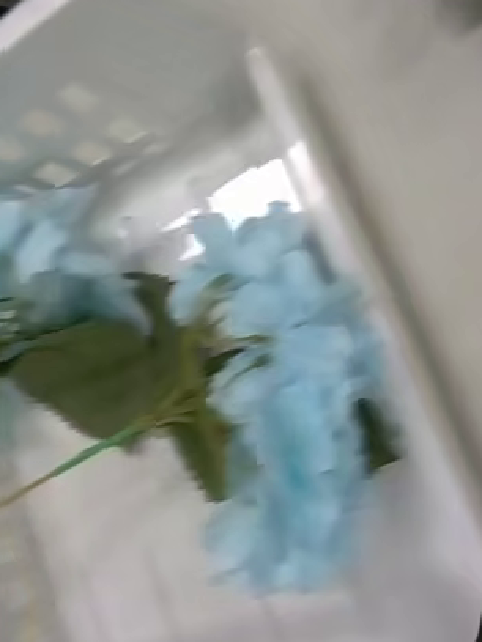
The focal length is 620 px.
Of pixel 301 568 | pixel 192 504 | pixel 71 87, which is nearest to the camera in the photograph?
pixel 301 568

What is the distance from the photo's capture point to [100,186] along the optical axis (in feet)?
1.167

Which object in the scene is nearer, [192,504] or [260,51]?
[260,51]

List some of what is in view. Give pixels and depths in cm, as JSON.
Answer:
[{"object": "white basket", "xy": [326, 217], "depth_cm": 28.0}]

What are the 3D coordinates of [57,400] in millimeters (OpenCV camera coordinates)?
(-98, 42, 328)

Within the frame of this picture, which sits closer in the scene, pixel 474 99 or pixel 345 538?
pixel 345 538

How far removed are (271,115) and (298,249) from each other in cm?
7.5

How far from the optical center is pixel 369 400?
276mm

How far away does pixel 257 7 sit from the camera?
33.7 cm

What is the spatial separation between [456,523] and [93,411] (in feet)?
0.610

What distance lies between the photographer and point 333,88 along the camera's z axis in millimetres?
321

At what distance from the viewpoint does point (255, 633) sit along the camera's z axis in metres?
0.328

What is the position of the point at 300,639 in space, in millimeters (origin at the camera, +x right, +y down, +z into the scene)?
(30, 162, 318)

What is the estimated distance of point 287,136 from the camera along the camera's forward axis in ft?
0.942

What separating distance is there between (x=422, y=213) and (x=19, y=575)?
0.983 feet

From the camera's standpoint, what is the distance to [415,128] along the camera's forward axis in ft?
1.001

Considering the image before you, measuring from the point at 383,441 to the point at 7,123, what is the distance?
23.3 cm

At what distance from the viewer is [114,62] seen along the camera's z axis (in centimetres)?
28.0
